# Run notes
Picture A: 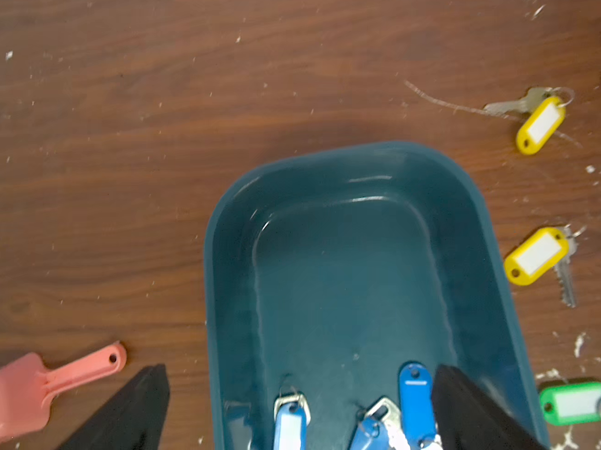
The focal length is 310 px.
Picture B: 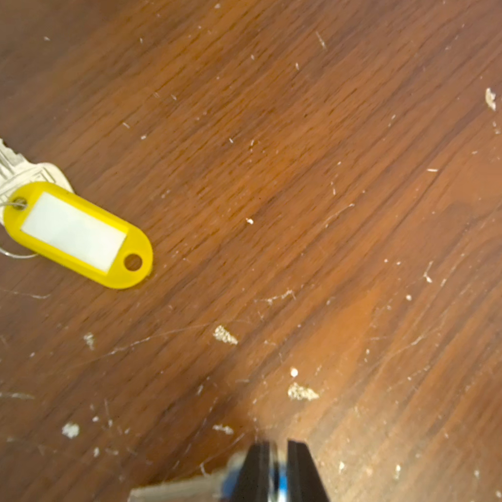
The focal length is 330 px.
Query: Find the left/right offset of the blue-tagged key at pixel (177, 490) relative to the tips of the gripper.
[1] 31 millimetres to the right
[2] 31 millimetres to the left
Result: [2]
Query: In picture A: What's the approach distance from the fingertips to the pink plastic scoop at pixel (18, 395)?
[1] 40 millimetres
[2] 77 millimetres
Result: [2]
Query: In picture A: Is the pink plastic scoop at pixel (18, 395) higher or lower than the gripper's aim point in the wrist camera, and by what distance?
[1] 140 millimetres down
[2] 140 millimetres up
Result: [1]
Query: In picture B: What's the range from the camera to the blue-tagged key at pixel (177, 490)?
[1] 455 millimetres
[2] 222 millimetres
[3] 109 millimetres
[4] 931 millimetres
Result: [3]
